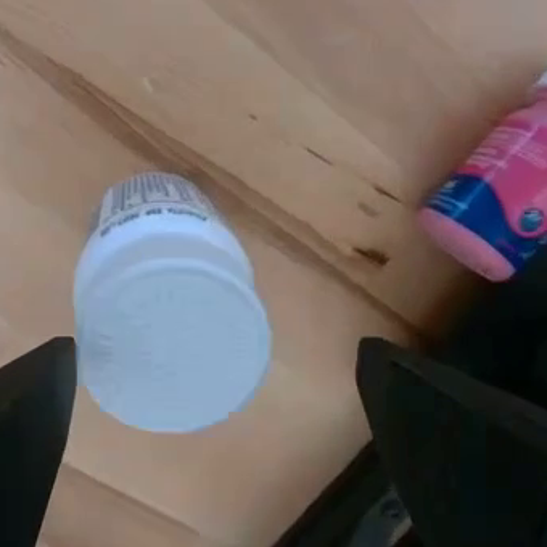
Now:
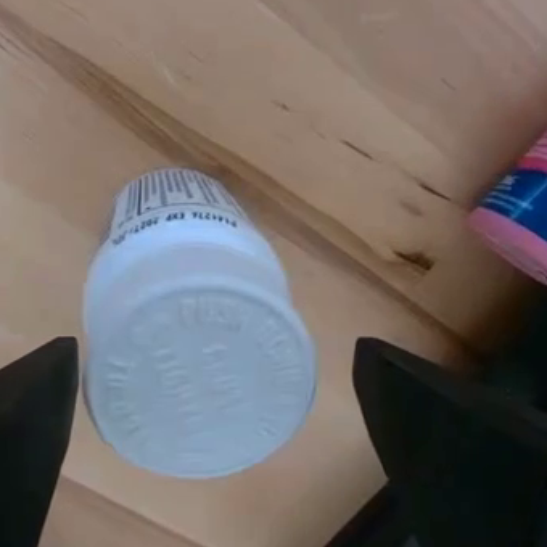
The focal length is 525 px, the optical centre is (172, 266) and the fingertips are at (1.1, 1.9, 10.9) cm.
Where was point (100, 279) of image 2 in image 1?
[88, 264]
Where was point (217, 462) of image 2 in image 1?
[188, 418]
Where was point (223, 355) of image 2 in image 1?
[194, 326]
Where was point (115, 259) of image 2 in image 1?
[101, 248]
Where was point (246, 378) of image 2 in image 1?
[213, 346]
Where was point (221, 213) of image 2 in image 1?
[193, 209]
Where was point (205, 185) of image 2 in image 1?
[181, 186]
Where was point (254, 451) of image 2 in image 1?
[221, 410]
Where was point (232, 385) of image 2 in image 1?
[201, 351]
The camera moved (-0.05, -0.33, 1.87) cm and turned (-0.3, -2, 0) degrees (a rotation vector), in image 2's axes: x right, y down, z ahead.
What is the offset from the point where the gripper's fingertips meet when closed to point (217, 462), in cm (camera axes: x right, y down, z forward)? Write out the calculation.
Same point in image 1: (188, 418)
Lens distortion: small
With the camera's turn undone = (188, 418) rotated by (0.3, 2, 0) degrees = (206, 415)
Shift in y = 415 - 462 = -47 px
Pixels from centre = 415 - 266 = 149 px
Depth = (focal length * move down - pixels from centre * move ahead) / shift = (525 * (-0.33) - 149 * 1.87) / (-47) = (-173.25 - 278.63) / (-47) = -451.88 / (-47) = 9.6 cm
Right of the camera = (x - centre x) * depth / focal length = (217 - 172) * 9.6 / 525 = 0.8 cm
Down from the camera = (y - centre y) * depth / focal length = (462 - 266) * 9.6 / 525 = 3.6 cm
Offset = (right, down, depth) - fingertips = (0.8, 3.6, 9.6) - (1.1, 1.9, 10.9) = (-0.3, 1.7, -1.3) cm
Between the fingers? maybe
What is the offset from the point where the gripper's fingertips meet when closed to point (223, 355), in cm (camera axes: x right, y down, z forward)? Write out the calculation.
Same point in image 1: (194, 326)
Lens distortion: small
With the camera's turn undone = (194, 326) rotated by (0.3, 2, 0) degrees = (212, 323)
Shift in y = 323 - 355 = -32 px
Pixels from centre = 323 - 266 = 57 px
Depth = (focal length * move down - pixels from centre * move ahead) / shift = (525 * (-0.33) - 57 * 1.87) / (-32) = (-173.25 - 106.59) / (-32) = -279.84 / (-32) = 8.7 cm
Right of the camera = (x - centre x) * depth / focal length = (223 - 172) * 8.7 / 525 = 0.8 cm
Down from the camera = (y - centre y) * depth / focal length = (355 - 266) * 8.7 / 525 = 1.5 cm
Offset = (right, down, depth) - fingertips = (0.8, 1.5, 8.7) - (1.1, 1.9, 10.9) = (-0.3, -0.4, -2.2) cm
Between the fingers? maybe
